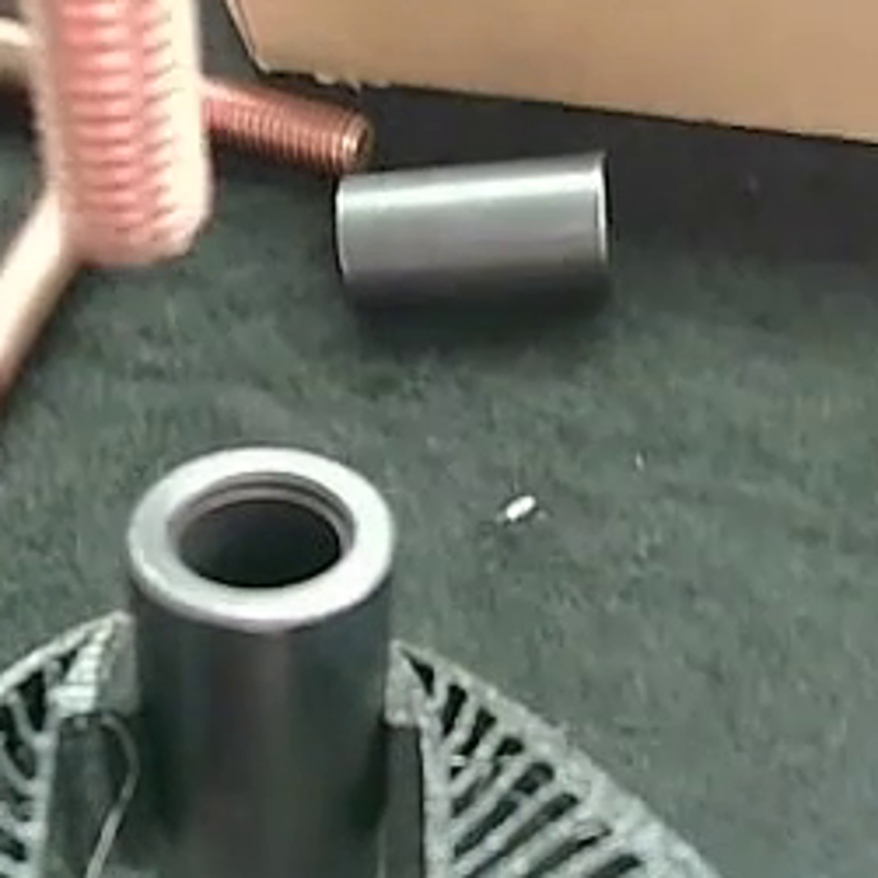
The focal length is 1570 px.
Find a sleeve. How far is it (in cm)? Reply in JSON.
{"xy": [257, 652], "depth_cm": 10.8}
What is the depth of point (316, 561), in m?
0.120
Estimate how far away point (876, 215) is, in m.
0.211
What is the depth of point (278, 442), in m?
0.211
